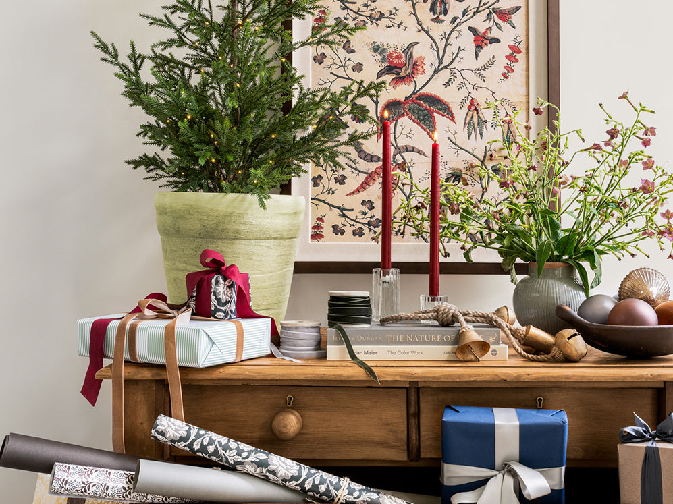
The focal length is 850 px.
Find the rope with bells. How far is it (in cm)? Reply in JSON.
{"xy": [507, 326], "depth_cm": 143.2}
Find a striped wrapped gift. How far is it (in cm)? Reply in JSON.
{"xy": [187, 337], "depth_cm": 130.2}
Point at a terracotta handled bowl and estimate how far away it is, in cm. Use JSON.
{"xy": [648, 332], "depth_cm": 134.3}
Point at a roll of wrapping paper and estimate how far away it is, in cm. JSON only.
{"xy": [268, 465], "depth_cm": 127.5}
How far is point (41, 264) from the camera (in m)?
1.88
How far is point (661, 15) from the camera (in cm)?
185.0
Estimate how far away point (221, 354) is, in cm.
132.6
